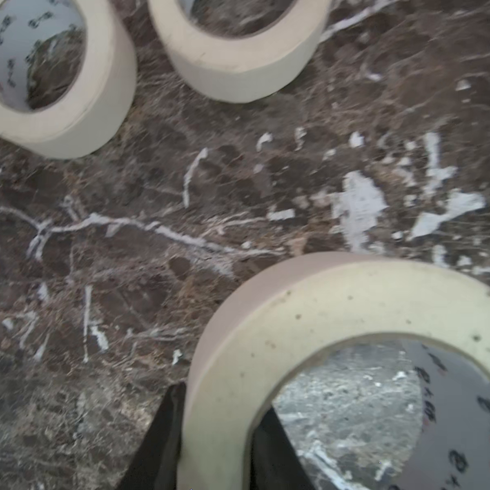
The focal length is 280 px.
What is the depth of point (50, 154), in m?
0.20
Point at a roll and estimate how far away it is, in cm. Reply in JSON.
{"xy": [66, 130], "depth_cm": 17.9}
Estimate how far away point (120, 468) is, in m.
0.20
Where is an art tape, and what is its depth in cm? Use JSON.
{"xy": [234, 68], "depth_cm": 16.4}
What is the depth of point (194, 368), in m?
0.08
